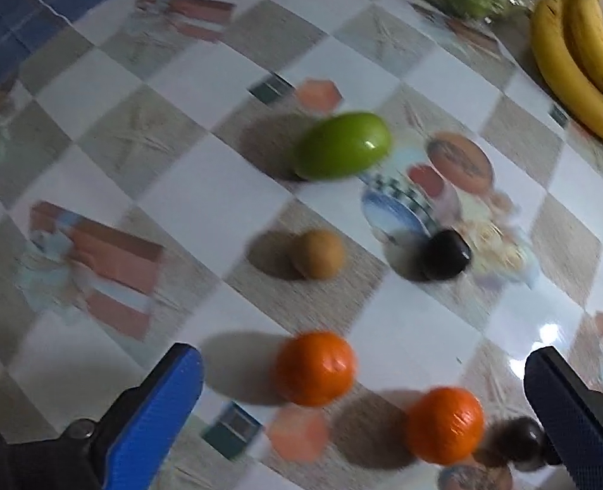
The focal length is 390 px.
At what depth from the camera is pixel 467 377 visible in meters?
0.194

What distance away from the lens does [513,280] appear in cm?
21.7

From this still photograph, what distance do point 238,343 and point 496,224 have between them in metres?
0.174

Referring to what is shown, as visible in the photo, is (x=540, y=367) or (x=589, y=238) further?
(x=589, y=238)

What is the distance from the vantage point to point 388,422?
181 millimetres

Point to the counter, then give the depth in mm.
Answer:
(202,193), 213 mm

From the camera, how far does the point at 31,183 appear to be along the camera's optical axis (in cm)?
20.0

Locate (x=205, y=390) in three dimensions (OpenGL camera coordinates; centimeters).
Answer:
(-4.8, -7.0, -17.6)

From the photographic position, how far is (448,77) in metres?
0.267

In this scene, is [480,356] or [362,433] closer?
[362,433]

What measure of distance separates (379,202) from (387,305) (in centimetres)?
6.1

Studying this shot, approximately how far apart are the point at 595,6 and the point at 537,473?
1.287 feet

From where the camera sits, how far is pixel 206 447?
0.167 m

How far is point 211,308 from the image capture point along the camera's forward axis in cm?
19.2

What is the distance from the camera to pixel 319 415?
0.589 feet

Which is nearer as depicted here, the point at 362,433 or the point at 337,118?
the point at 362,433

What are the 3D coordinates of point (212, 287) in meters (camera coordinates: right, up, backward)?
(-0.046, -0.022, -0.196)

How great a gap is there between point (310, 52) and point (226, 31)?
6.7cm
